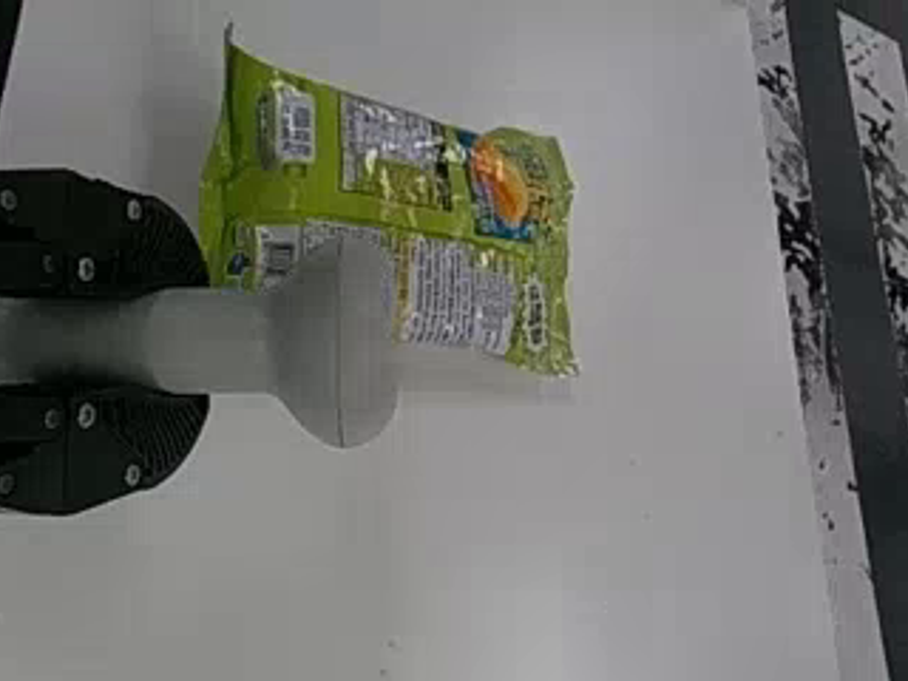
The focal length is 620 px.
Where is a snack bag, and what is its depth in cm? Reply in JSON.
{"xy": [330, 165], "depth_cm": 30.8}
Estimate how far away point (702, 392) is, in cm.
46.6
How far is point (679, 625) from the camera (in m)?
0.410
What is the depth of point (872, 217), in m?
2.084
